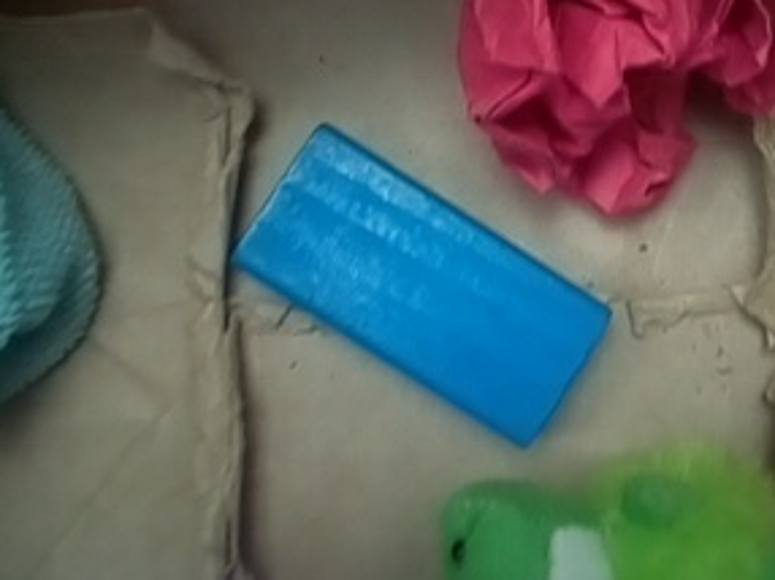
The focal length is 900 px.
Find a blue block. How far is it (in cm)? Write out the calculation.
Position in the image: (350, 239)
Opposite edges: (274, 190), (569, 382)
Apparent span = √((569 - 274)² + (382 - 190)²) = 352 px
True span ≈ 6.2 cm
Depth = focal length · true span / apparent span = 900 · 6.2 / 352 = 15.9 cm
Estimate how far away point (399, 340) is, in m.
0.158
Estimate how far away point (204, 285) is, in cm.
16.6
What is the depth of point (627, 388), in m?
0.176
